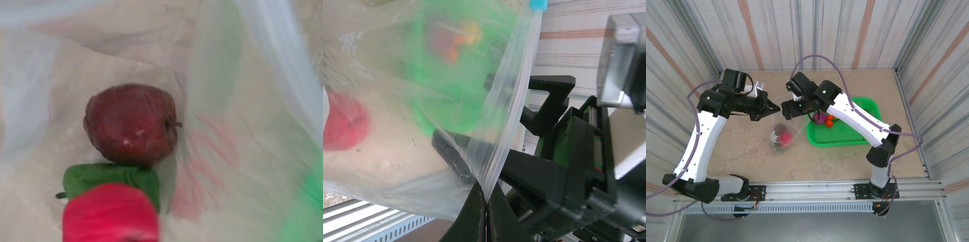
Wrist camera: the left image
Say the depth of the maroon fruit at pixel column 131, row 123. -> 11.9 inches
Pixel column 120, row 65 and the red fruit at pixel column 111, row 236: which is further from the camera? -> pixel column 120, row 65
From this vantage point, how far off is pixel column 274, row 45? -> 13.9 inches
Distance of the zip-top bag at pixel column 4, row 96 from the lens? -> 15.6 inches
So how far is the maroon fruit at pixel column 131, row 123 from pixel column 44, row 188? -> 5.4 inches
